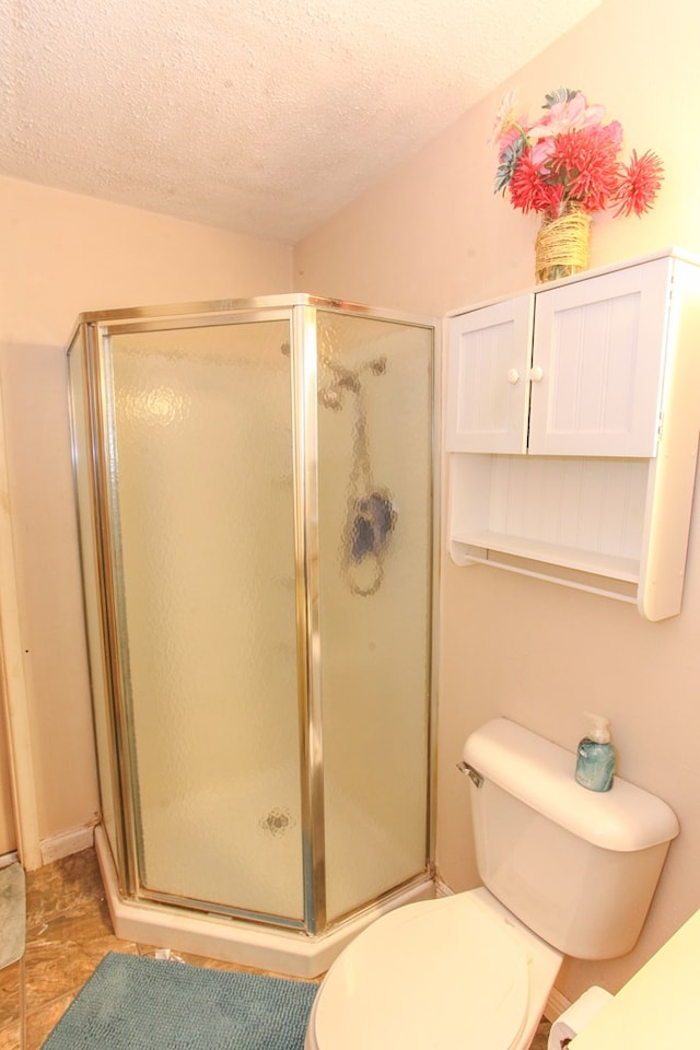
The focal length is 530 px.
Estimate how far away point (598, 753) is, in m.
1.112
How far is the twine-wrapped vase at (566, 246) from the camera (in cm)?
105.4
